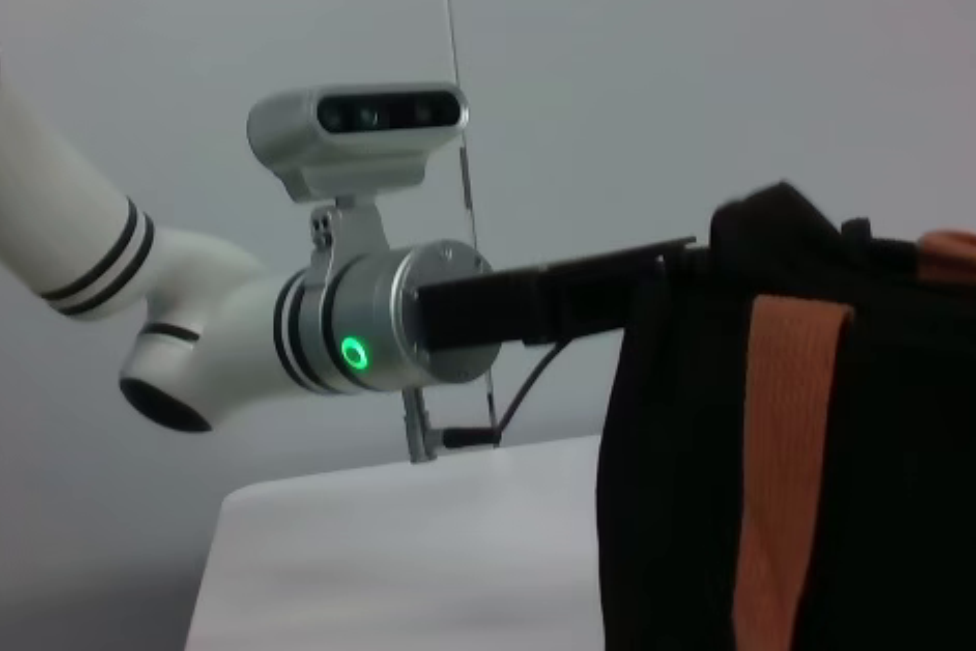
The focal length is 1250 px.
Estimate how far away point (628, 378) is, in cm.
37.2
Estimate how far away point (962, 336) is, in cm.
32.0
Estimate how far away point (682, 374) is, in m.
0.361
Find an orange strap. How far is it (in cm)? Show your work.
Position in the image: (796, 330)
Endpoints: (744, 470), (820, 481)
Apparent span = sqrt((820 - 744)^2 + (481 - 470)^2) = 77 px
Real span ≈ 2.1 cm
Depth = focal length * real span / apparent span = 1250 * 2.1 / 77 = 34.1 cm
